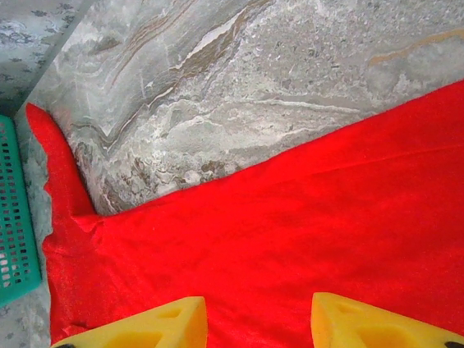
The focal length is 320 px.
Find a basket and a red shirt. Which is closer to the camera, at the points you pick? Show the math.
Basket: at (8, 212), depth ≈ 48.1 cm
Red shirt: at (320, 212), depth ≈ 16.2 cm
Depths: 16.2 < 48.1
Closer to the camera: red shirt
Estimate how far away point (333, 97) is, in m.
0.153
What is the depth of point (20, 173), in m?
0.506
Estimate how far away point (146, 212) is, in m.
0.266
